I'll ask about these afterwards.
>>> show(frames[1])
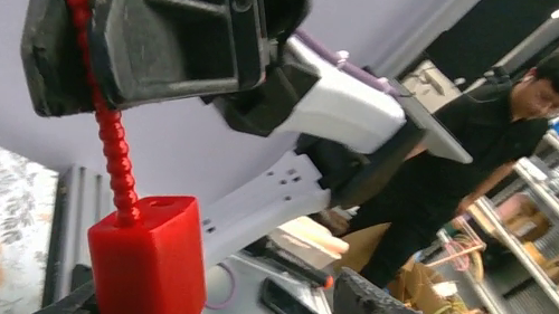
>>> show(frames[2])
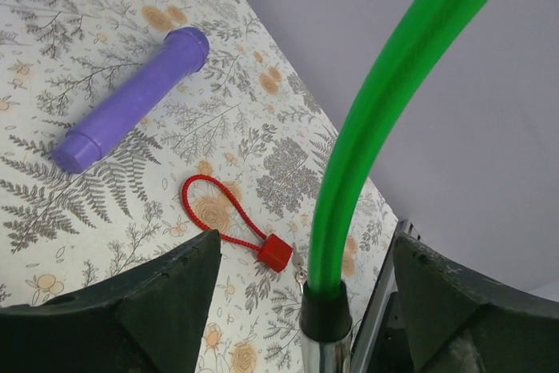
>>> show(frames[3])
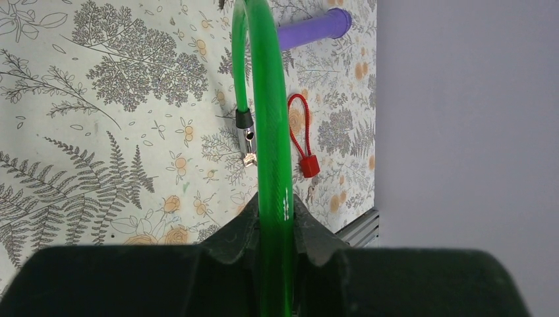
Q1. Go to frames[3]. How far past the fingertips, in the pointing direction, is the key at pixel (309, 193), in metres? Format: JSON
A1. {"value_m": 0.204}

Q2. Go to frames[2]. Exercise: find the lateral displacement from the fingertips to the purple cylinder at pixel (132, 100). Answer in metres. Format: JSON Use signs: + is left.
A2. {"left_m": 0.158}

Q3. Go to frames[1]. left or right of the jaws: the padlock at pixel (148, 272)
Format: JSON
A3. {"value": "left"}

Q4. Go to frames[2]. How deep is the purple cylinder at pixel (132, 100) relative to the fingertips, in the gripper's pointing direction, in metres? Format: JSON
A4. {"value_m": 0.183}

